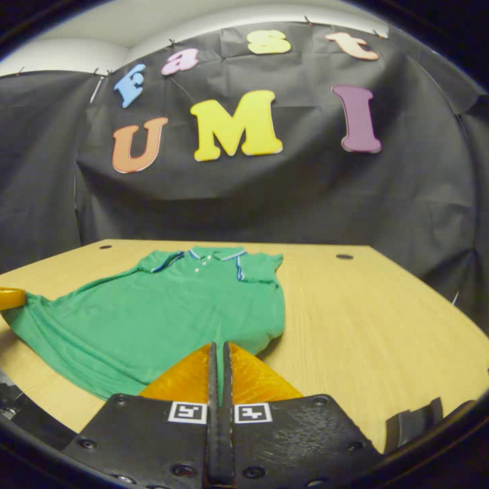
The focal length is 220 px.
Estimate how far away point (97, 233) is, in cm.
104.1
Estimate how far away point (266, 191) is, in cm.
73.4
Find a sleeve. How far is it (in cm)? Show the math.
Location: (258, 265)
Edge pixels: (238, 267), (277, 267)
Span in pixels = 277 - 238 = 39 px
Physical span ≈ 9.2 cm
Depth = focal length × physical span / span in pixels = 220 × 9.2 / 39 = 51.9 cm
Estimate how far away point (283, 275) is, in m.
0.473
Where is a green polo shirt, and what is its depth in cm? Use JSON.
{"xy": [197, 296], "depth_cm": 39.7}
